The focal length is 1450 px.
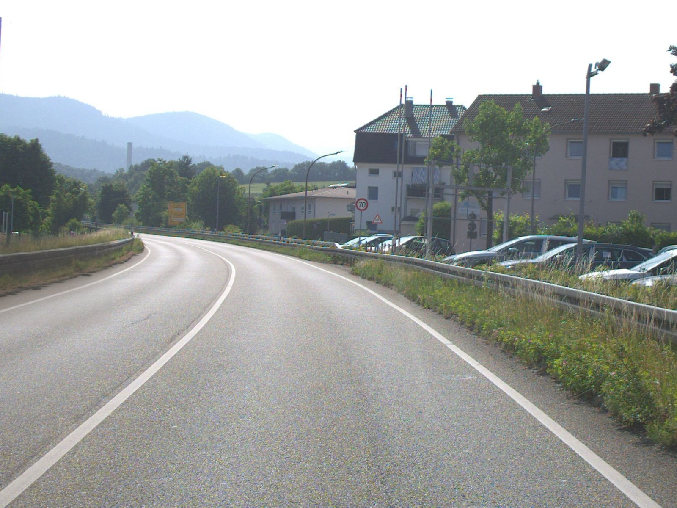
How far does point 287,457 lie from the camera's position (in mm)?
9762

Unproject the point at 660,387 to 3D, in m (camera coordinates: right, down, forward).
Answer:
(2.44, 1.01, 10.96)

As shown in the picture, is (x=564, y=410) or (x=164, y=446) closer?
(x=164, y=446)

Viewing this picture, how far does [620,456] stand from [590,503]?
1.73 meters

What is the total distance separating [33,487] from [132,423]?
2.84 meters

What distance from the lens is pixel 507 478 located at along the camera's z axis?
9052 millimetres

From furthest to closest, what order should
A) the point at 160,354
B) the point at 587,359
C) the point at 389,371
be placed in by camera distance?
the point at 160,354, the point at 389,371, the point at 587,359

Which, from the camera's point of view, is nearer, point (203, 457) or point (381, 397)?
point (203, 457)

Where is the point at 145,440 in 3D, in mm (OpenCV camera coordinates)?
(-1395, 1341, 10495)

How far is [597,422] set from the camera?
11751mm

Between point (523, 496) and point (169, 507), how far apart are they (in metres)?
2.06

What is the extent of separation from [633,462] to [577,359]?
3.53 m

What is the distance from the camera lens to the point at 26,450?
996 centimetres

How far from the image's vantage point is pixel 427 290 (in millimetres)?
31386

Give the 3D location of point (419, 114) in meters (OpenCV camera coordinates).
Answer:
(3.62, -6.18, 64.65)

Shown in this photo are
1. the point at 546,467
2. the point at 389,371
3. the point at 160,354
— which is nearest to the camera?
the point at 546,467

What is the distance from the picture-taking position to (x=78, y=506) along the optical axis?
7903 mm

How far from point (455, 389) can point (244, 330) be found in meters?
7.89

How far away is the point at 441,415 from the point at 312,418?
109 centimetres

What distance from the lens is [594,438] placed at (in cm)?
1076

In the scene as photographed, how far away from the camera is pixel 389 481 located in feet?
29.3

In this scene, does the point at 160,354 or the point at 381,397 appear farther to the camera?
the point at 160,354

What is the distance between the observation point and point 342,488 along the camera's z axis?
8491 mm
